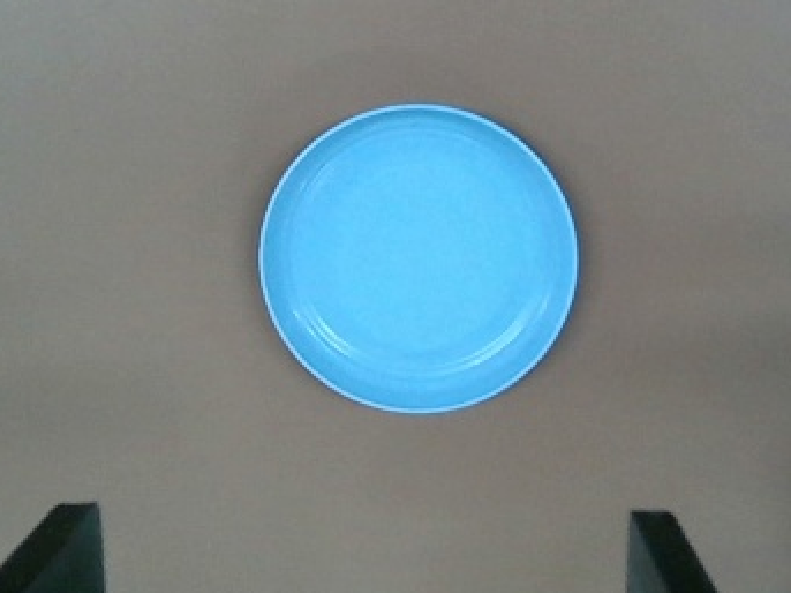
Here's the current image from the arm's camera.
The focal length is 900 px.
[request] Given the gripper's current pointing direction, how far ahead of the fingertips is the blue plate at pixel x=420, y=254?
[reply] 411 mm
